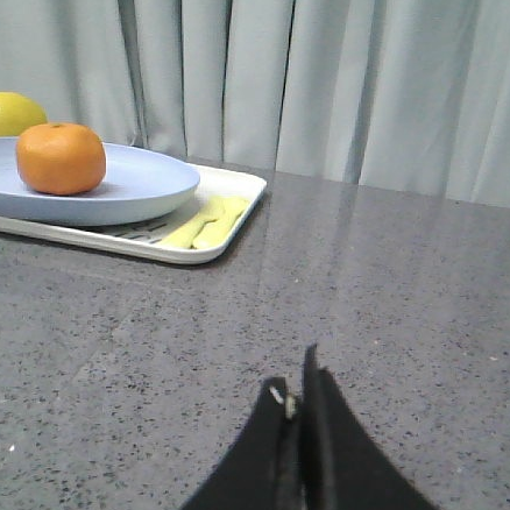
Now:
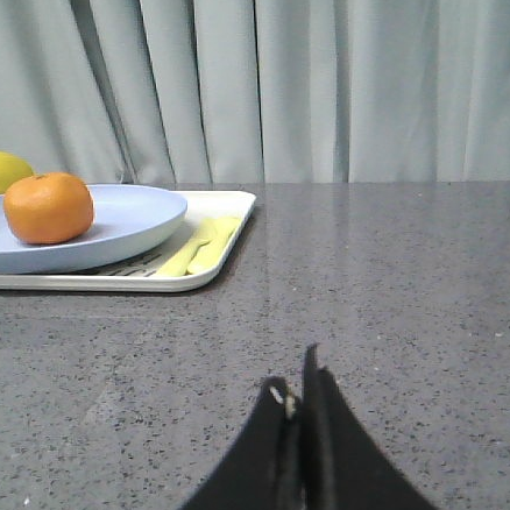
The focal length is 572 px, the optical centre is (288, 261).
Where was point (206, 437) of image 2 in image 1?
[197, 412]
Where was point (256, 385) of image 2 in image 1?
[251, 370]
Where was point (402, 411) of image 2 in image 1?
[393, 418]
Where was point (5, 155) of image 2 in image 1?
[21, 98]
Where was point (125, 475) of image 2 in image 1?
[113, 438]
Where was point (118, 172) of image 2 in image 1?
[130, 135]
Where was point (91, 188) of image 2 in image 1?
[106, 146]
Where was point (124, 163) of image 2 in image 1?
[137, 127]
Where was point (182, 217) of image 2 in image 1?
[193, 190]
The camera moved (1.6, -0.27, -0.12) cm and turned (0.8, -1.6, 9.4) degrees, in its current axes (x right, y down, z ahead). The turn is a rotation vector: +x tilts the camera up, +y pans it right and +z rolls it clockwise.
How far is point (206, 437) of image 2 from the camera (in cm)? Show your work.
Match in image 1: (197, 412)
Lens distortion: small
Corrected for the turn = (197, 412) rotated by (-0.8, 1.6, -9.4) degrees = (239, 432)
Parallax in x = 239 - 206 = 33 px
Pixels from centre = 239 - 288 = -49 px
Depth = (focal length * move right - pixels from centre * move ahead) / parallax = (572 * 1.6 - (-49) * (-0.12)) / 33 = (915.2 - 5.88) / 33 = 909.32 / 33 = 27.6 cm
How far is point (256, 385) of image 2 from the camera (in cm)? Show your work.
Match in image 1: (251, 370)
Lens distortion: small
Corrected for the turn = (251, 370) rotated by (-0.8, 1.6, -9.4) degrees = (286, 381)
Parallax in x = 286 - 256 = 30 px
Pixels from centre = 286 - 288 = -2 px
Depth = (focal length * move right - pixels from centre * move ahead) / parallax = (572 * 1.6 - (-2) * (-0.12)) / 30 = (915.2 - 0.24) / 30 = 914.96 / 30 = 30.5 cm
